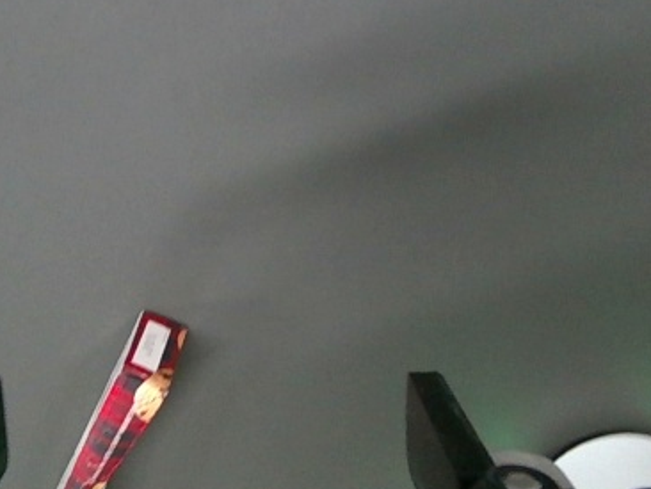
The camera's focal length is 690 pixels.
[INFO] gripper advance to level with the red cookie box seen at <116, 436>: 32.3 centimetres
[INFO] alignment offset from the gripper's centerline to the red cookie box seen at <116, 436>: Left by 8.7 centimetres and down by 21.5 centimetres
